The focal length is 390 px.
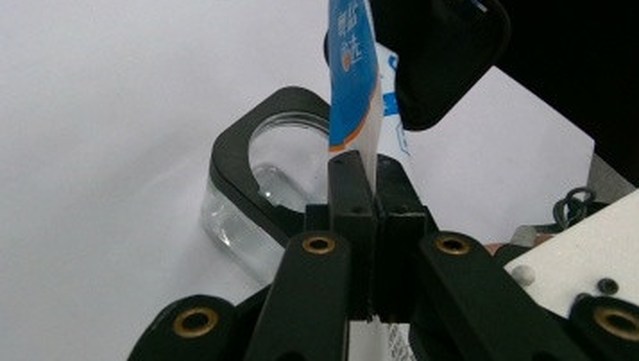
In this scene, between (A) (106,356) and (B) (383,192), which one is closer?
(B) (383,192)

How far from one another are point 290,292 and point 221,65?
273mm

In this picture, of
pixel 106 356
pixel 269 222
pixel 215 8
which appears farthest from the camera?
pixel 215 8

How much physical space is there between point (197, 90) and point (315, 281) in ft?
0.823

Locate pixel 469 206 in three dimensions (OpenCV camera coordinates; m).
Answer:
(0.124, 0.021, 0.319)

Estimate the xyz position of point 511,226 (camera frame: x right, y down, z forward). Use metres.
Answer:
(0.161, 0.038, 0.325)

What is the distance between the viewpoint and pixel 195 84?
0.939 ft

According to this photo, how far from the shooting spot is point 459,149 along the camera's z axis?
34.7 cm

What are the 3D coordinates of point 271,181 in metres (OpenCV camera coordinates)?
(-0.033, 0.001, 0.269)

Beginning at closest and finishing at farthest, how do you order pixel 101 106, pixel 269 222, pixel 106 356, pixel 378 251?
pixel 378 251
pixel 269 222
pixel 106 356
pixel 101 106

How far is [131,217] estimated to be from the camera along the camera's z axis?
0.227 metres

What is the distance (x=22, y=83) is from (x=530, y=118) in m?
0.441

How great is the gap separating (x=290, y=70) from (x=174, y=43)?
92 mm

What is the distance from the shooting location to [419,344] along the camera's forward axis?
7.8 centimetres

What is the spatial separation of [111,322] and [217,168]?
0.343ft

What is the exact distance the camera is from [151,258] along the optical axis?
8.68 inches

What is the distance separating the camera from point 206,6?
0.326 meters

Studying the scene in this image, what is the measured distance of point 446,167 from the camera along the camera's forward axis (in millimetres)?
331

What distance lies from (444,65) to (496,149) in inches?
8.52

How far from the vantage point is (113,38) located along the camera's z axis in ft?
0.923

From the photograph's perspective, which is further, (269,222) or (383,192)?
(269,222)

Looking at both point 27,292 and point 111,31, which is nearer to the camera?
point 27,292

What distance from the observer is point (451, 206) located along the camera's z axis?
31.3cm
